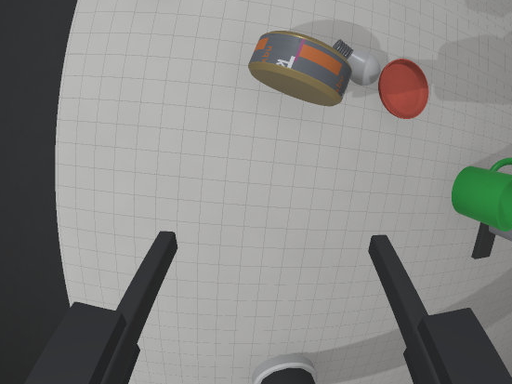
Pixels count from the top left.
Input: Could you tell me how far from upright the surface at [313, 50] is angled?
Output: 85°
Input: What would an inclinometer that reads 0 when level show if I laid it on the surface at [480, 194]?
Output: 90°
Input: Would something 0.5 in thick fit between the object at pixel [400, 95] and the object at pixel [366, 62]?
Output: Nope
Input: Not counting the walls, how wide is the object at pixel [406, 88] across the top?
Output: 2.6 in
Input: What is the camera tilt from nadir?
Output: 15°
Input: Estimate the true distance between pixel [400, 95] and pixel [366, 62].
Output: 2.9 in
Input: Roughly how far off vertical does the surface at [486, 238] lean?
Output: 89°
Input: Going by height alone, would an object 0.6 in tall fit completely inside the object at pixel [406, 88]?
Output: Nope
